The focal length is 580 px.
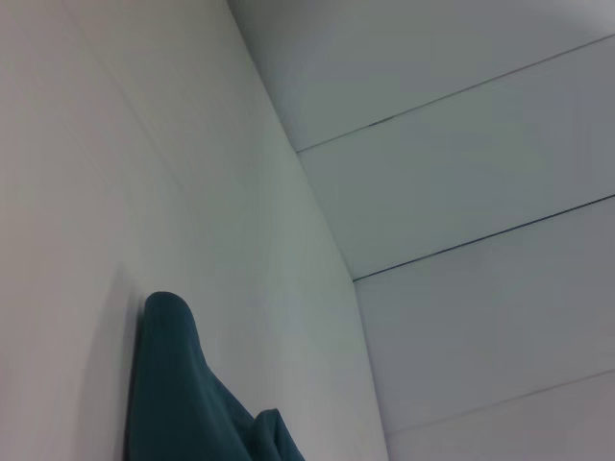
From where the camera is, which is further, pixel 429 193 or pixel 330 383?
pixel 429 193

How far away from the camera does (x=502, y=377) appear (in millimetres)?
1076

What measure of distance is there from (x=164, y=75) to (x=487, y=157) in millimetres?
789

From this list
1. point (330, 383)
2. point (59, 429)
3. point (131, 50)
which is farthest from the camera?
point (330, 383)

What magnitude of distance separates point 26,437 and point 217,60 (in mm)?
609

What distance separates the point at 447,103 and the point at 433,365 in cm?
49.9

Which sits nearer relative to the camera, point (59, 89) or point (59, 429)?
point (59, 429)

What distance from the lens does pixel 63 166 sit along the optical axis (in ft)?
1.012

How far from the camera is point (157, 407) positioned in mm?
271

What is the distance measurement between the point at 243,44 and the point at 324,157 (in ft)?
0.885

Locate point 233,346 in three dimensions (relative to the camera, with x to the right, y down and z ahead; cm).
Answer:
(-5.3, 8.9, 46.6)

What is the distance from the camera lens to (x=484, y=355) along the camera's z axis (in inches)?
43.90

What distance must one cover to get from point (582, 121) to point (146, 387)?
1.054 meters

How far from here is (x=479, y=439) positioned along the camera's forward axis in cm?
102.0

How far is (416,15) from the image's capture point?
96.3 cm

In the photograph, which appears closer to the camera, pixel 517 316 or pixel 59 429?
pixel 59 429

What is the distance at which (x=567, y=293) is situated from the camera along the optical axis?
1129 mm

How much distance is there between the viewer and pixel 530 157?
45.23 inches

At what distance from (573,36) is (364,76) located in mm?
354

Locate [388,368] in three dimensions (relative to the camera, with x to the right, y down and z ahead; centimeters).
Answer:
(17.5, 26.9, 117.5)

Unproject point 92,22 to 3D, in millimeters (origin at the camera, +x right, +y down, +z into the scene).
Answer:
(-143, -145, 405)

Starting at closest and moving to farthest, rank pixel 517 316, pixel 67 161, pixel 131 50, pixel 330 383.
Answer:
pixel 67 161, pixel 131 50, pixel 330 383, pixel 517 316

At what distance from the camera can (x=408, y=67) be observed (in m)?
1.023
